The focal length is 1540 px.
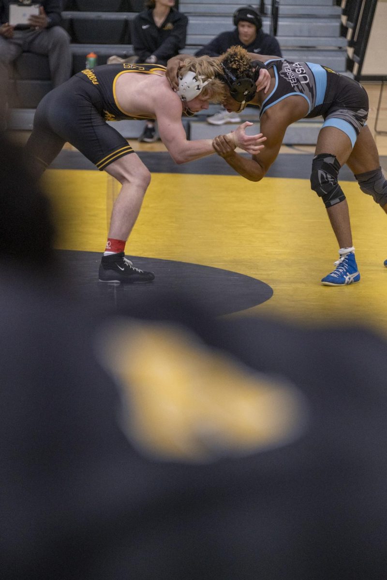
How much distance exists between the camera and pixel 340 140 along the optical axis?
6.94m

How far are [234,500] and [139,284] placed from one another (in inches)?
136

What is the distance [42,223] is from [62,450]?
2.19ft

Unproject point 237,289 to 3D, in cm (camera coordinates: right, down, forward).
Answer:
(20, 0, 679)

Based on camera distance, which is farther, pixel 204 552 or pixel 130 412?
pixel 130 412

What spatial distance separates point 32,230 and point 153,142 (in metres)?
11.2

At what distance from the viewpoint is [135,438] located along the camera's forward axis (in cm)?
403

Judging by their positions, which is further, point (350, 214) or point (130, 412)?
point (350, 214)

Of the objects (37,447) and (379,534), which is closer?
(379,534)

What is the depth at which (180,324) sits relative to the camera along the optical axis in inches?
231

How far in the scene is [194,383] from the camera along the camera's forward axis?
4812 millimetres

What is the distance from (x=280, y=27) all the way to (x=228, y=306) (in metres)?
13.7

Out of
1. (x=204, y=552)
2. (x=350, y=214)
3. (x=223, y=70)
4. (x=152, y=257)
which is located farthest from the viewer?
(x=350, y=214)

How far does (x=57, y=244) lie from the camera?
23.5ft

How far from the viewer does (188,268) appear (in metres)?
7.44

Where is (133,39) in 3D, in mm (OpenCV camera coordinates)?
(-612, -2545, 15609)

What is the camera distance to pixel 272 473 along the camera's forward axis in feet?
12.2

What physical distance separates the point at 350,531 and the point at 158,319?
2.78 metres

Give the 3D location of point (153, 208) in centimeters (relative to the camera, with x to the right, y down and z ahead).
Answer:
(-26, -53, 984)

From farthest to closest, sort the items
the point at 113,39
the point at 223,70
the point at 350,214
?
the point at 113,39 → the point at 350,214 → the point at 223,70

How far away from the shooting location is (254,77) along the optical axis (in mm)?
6363

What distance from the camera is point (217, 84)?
6.18 metres

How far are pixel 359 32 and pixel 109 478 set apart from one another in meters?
14.9
